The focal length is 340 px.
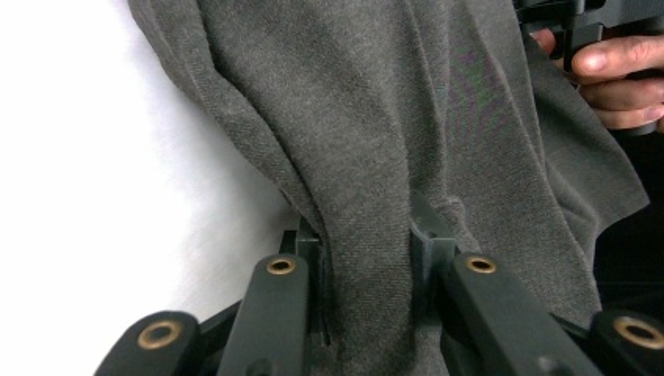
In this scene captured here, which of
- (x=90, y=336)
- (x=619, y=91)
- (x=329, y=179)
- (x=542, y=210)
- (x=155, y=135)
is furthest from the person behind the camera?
(x=619, y=91)

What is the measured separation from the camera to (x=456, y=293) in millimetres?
67

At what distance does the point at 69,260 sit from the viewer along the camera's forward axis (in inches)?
4.10

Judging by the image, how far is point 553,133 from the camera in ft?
0.728

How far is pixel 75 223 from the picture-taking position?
0.352ft

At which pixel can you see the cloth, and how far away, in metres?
[368,259], 0.078 metres

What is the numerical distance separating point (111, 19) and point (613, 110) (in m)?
0.271

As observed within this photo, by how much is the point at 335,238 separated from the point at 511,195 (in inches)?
4.93

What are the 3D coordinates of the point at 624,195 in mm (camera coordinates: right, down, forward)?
(191, 5, 219)

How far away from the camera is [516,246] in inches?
6.46

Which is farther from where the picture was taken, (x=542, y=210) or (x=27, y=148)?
(x=542, y=210)

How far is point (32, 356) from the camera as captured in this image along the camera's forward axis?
95 mm

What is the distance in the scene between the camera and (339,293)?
79 millimetres

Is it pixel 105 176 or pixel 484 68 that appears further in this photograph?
pixel 484 68

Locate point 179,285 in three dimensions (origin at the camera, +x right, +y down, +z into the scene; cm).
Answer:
(-5.4, 3.5, 12.0)

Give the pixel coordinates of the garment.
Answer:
(406, 118)

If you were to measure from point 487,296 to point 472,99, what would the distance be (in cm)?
12.9

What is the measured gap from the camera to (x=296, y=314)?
0.058 meters

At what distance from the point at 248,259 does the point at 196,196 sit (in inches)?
1.26
